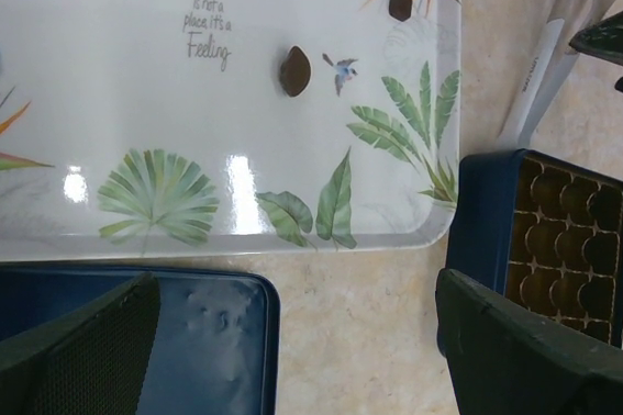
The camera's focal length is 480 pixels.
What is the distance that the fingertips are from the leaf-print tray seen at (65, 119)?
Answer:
186 mm
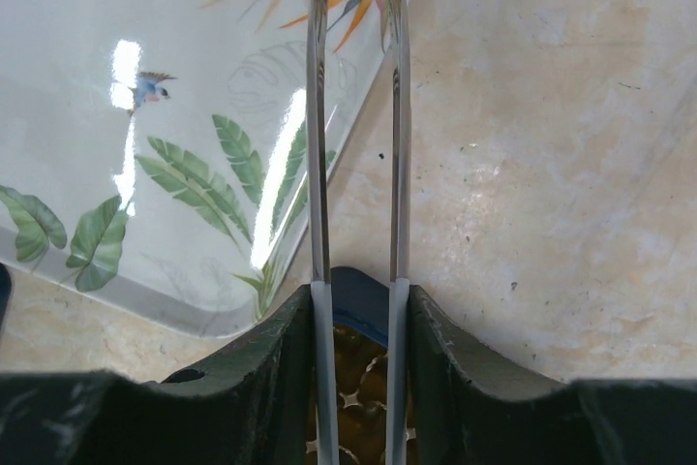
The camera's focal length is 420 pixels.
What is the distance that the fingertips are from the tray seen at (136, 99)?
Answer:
175 mm
